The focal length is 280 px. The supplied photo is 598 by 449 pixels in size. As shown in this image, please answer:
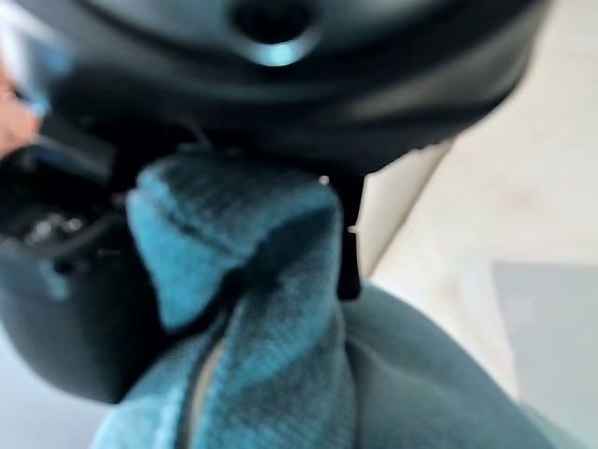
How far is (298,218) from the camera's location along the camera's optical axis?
0.068m

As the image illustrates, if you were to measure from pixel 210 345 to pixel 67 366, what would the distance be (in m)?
0.036

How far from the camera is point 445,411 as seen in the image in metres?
0.074

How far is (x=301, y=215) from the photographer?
0.068 metres

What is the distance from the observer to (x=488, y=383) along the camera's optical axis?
89 mm

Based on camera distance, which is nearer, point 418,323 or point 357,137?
point 357,137

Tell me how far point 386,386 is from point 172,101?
87mm

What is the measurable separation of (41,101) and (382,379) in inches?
4.07

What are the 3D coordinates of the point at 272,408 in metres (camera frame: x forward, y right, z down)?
(0.061, -0.006, 0.038)

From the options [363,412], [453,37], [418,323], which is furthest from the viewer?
[418,323]

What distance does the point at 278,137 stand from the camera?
6.3 cm

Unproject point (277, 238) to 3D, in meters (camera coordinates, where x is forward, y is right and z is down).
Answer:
(0.067, -0.005, 0.001)

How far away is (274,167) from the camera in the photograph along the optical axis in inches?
2.69

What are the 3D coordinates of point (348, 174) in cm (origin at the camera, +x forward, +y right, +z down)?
(7.6, 1.4, -1.6)

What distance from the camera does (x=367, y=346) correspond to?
0.087m

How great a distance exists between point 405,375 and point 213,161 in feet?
0.257

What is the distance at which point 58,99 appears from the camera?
55 mm

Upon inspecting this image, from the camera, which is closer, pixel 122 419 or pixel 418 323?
pixel 122 419

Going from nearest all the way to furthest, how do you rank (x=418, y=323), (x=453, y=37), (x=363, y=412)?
(x=453, y=37) < (x=363, y=412) < (x=418, y=323)

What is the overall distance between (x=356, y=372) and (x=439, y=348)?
1.30 inches

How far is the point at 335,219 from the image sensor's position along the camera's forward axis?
0.241 ft

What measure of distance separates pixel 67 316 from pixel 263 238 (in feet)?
0.150
